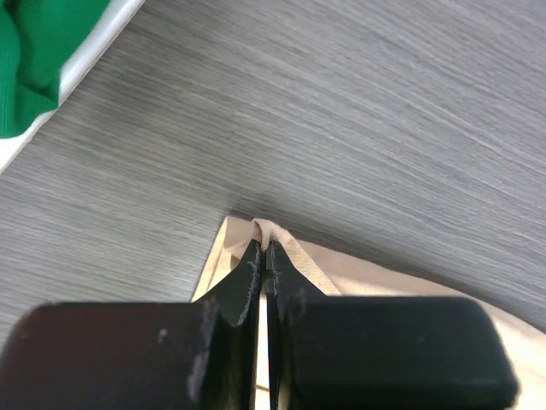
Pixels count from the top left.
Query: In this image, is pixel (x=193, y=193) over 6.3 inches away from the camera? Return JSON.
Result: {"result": true}
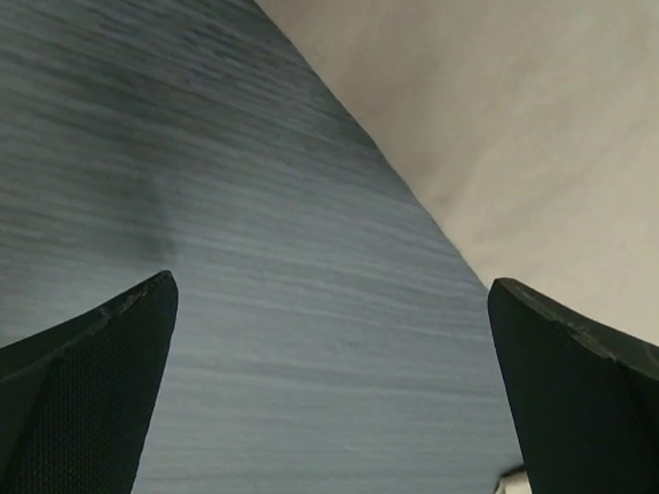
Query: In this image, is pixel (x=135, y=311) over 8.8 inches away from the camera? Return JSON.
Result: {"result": false}
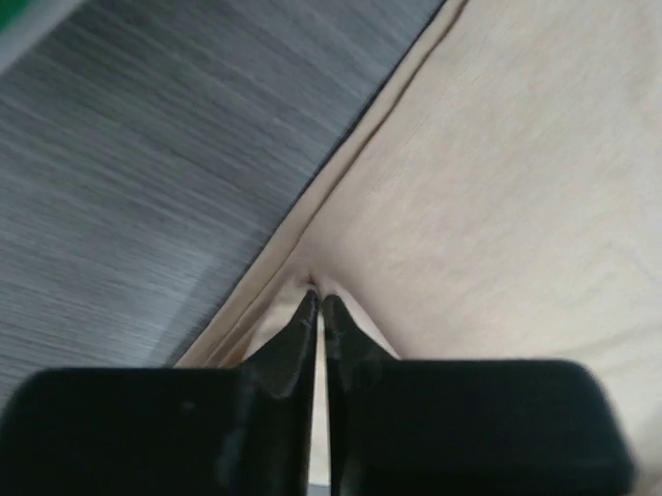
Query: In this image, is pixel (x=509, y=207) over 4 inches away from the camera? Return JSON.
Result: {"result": true}
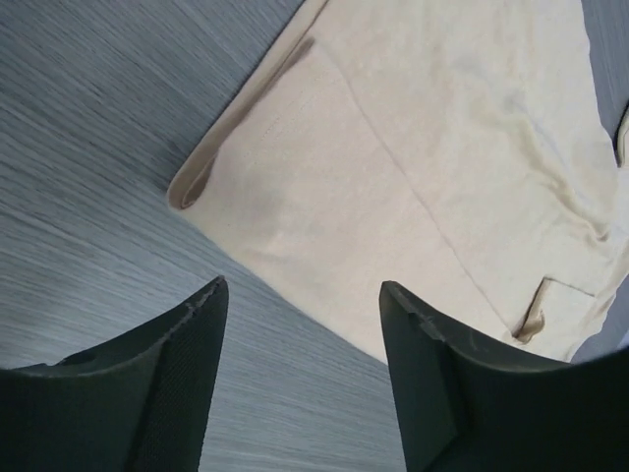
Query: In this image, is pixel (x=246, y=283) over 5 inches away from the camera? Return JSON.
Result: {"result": true}
